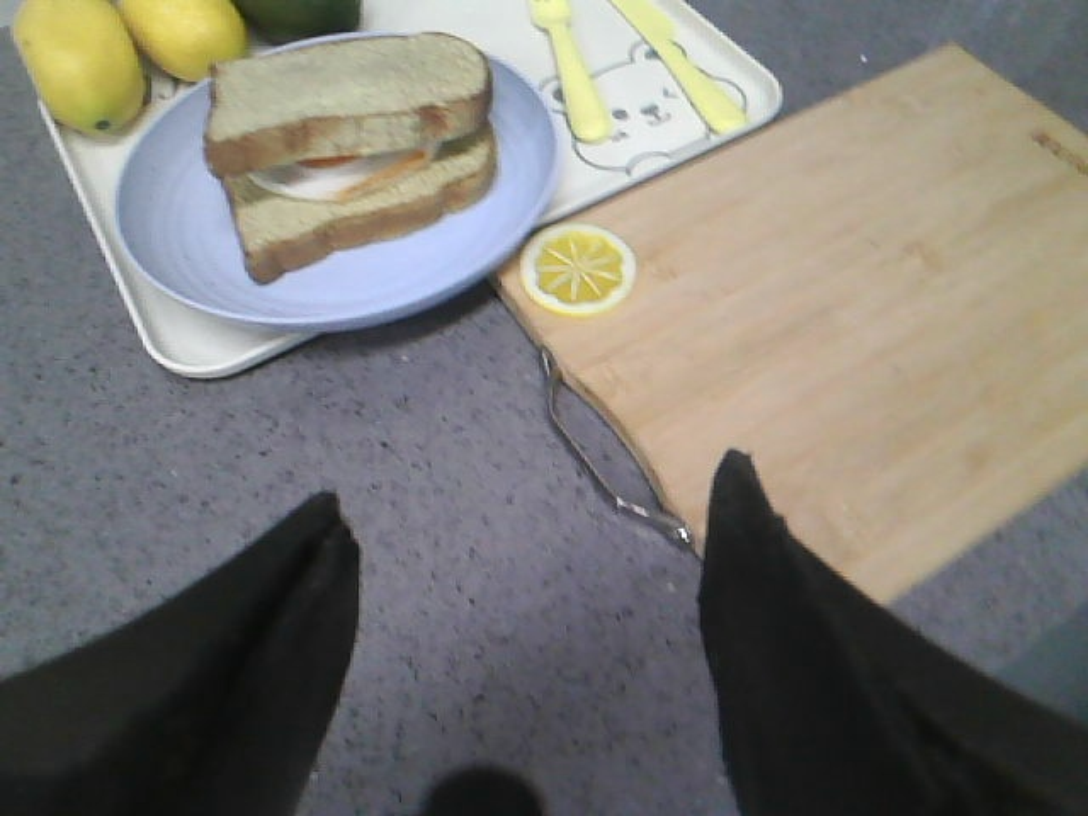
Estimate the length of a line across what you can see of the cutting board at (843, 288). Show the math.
Physical span ≈ 23.4 cm
Edges: (742, 142), (1003, 519)
Span in pixels = sqrt((1003 - 742)^2 + (519 - 142)^2) = 459 px
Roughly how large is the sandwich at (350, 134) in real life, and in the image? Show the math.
Physical span ≈ 14.7 cm
Edges: (222, 180), (491, 86)
Span in pixels = sqrt((491 - 222)^2 + (180 - 86)^2) = 285 px
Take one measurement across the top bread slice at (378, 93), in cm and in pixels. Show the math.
Physical span ≈ 13.7 cm
Edges: (208, 119), (491, 77)
Span in pixels = sqrt((491 - 208)^2 + (119 - 77)^2) = 286 px
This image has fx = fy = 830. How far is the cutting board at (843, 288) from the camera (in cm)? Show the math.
Distance from the camera = focal length * physical span / span in pixels = 830 * 23.4 / 459 = 42.3 cm
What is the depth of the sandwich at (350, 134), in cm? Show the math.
Distance from the camera = focal length * physical span / span in pixels = 830 * 14.7 / 285 = 42.8 cm
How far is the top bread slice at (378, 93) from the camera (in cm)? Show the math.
Distance from the camera = focal length * physical span / span in pixels = 830 * 13.7 / 286 = 39.8 cm
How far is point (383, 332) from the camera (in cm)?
41.5
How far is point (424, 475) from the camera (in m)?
0.37
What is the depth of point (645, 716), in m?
0.31
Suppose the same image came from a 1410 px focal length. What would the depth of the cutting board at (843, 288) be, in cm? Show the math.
Distance from the camera = focal length * physical span / span in pixels = 1410 * 23.4 / 459 = 71.9 cm
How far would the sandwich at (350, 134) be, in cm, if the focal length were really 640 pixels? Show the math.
Distance from the camera = focal length * physical span / span in pixels = 640 * 14.7 / 285 = 33.0 cm
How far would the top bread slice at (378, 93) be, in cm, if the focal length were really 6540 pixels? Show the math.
Distance from the camera = focal length * physical span / span in pixels = 6540 * 13.7 / 286 = 313.3 cm
